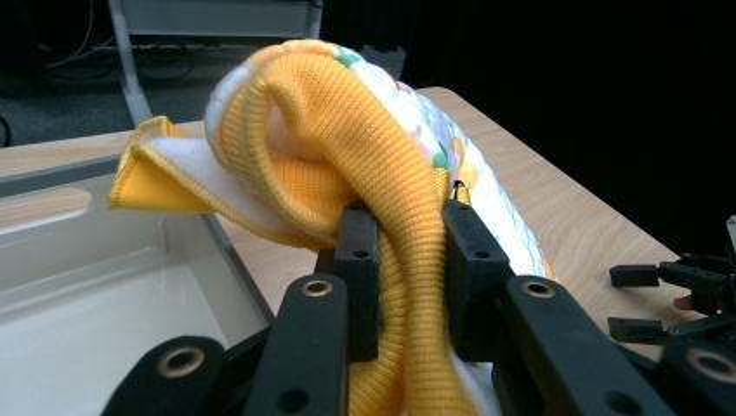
Question: Find the cloth. Give the pixel, then the depth in meters. Answer in JSON.
Answer: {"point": [348, 141], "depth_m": 0.092}

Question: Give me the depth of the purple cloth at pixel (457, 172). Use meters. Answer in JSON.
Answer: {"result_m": null}

Question: Where along the depth axis is the point at (11, 115), counting from the camera? Use meters. Answer in JSON.
Answer: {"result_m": 1.254}

Question: Guess how far the point at (4, 281) is from the lens. Use meters. Answer in JSON.
Answer: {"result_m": 0.236}

